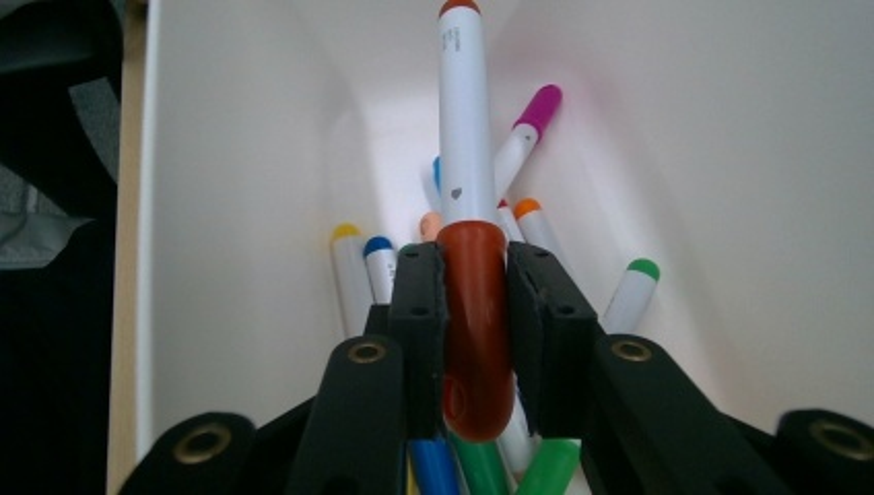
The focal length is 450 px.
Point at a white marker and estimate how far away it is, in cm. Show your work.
Position in the image: (347, 242)
Edge pixels: (336, 282), (368, 276)
Apparent span = √((368 − 336)² + (282 − 276)²) = 33 px
Physical span ≈ 1.6 cm
Distance = focal length × physical span / apparent span = 450 × 1.6 / 33 = 21.8 cm
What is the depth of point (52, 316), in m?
0.291
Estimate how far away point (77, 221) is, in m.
0.432
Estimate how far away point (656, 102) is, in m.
0.206
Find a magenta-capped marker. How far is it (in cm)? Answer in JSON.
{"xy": [545, 104], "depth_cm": 25.7}
